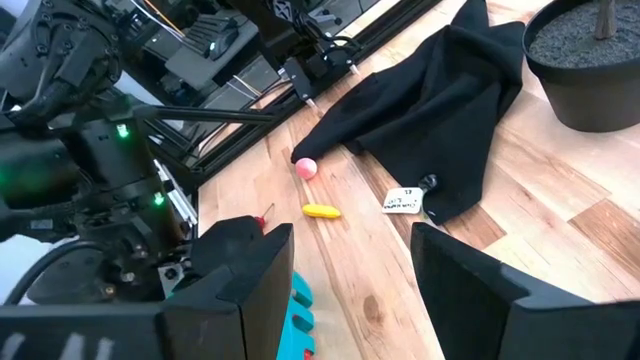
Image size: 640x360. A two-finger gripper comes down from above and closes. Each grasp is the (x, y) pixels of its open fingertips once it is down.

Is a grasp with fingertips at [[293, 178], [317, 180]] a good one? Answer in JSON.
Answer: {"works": false, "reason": "slips"}

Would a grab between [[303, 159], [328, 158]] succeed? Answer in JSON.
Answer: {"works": false, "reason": "slips"}

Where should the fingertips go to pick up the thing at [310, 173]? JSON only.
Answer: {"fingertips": [[291, 186], [326, 155]]}

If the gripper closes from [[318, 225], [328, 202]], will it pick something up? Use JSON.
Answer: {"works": true}

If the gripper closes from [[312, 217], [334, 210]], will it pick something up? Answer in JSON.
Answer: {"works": false, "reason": "too_narrow"}

